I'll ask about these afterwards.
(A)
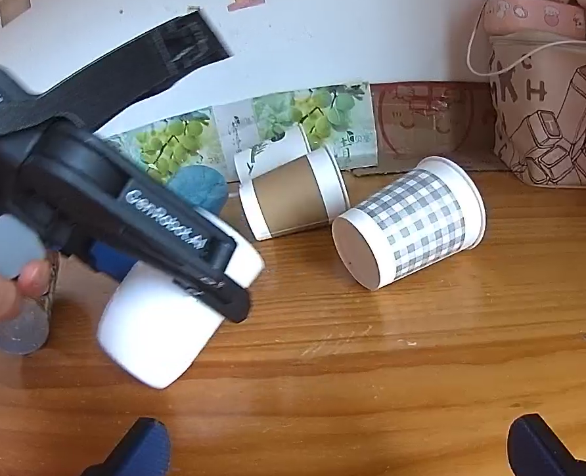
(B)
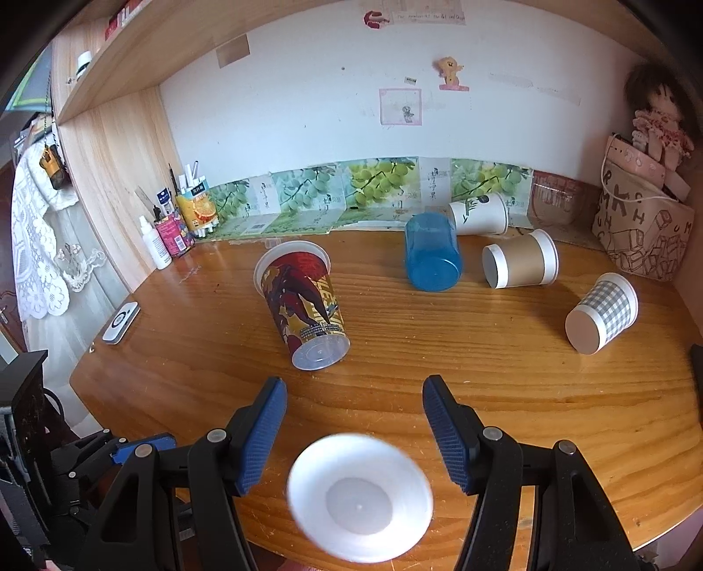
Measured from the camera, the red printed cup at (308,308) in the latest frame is 23 cm away.
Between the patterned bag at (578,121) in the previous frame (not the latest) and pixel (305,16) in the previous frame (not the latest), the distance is 35 cm.
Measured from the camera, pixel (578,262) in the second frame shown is 32 cm away.
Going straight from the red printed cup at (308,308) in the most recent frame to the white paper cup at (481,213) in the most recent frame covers 30 cm.
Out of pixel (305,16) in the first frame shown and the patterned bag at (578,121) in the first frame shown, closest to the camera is the patterned bag at (578,121) in the first frame shown.
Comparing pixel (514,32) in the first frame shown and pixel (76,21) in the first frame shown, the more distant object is pixel (76,21) in the first frame shown.
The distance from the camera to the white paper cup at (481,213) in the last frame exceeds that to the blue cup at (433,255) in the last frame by 8 cm.
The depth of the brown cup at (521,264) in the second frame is 27 cm.
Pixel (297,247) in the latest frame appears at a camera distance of 28 cm.
